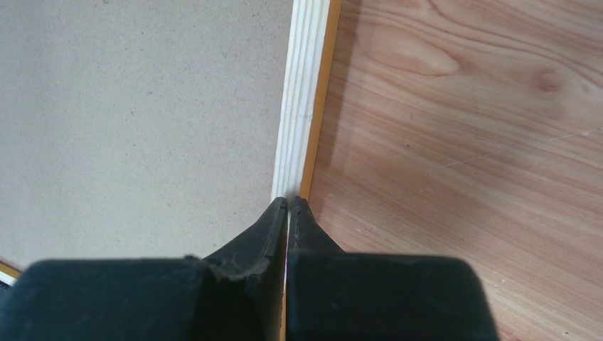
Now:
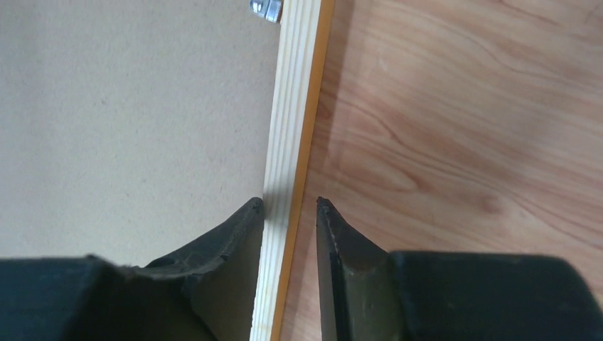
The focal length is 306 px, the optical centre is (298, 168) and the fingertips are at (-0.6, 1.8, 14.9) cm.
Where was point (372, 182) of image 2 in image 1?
[406, 68]
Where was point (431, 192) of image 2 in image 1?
[475, 72]
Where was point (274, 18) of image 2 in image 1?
out of view
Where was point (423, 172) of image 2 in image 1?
[466, 49]
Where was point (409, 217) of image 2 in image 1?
[448, 107]
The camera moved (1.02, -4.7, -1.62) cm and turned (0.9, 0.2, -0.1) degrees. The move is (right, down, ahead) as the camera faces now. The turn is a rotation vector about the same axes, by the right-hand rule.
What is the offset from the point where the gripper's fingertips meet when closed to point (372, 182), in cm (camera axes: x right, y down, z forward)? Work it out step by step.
Match in image 1: (406, 68)
Lens distortion: small
With the camera's turn undone = (406, 68) rotated by (-0.9, -0.2, 0.1) degrees = (404, 74)
Disparity in y = 74 − 182 = -108 px
Pixels from centre = 74 − 168 = -94 px
Depth = (focal length × move down − pixels from centre × move ahead) ÷ disparity = (306 × (-4.7) − (-94) × (-1.62)) ÷ (-108) = (-1438.2 − 152.28) ÷ (-108) = -1590.48 ÷ (-108) = 14.7 cm
Right of the camera = (x − centre x) × depth ÷ focal length = (372 − 298) × 14.7 ÷ 306 = 3.6 cm
Down from the camera = (y − centre y) × depth ÷ focal length = (182 − 168) × 14.7 ÷ 306 = 0.7 cm
Offset = (right, down, depth) − fingertips = (3.6, 0.7, 14.7) − (-0.6, 1.8, 14.9) = (4.2, -1.1, -0.2) cm
Between the fingers? maybe
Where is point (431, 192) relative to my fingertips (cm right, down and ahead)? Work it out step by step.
Match in image 1: (475, 72)
Lens distortion: small
With the camera's turn undone = (475, 72) rotated by (-0.9, -0.2, 0.1) degrees = (473, 78)
Disparity in y = 78 − 192 = -114 px
Pixels from centre = 78 − 168 = -90 px
Depth = (focal length × move down − pixels from centre × move ahead) ÷ disparity = (306 × (-4.7) − (-90) × (-1.62)) ÷ (-114) = (-1438.2 − 145.8) ÷ (-114) = -1584 ÷ (-114) = 13.9 cm
Right of the camera = (x − centre x) × depth ÷ focal length = (431 − 298) × 13.9 ÷ 306 = 6.0 cm
Down from the camera = (y − centre y) × depth ÷ focal length = (192 − 168) × 13.9 ÷ 306 = 1.1 cm
Offset = (right, down, depth) − fingertips = (6.0, 1.1, 13.9) − (-0.6, 1.8, 14.9) = (6.6, -0.7, -1.0) cm
Between the fingers? no
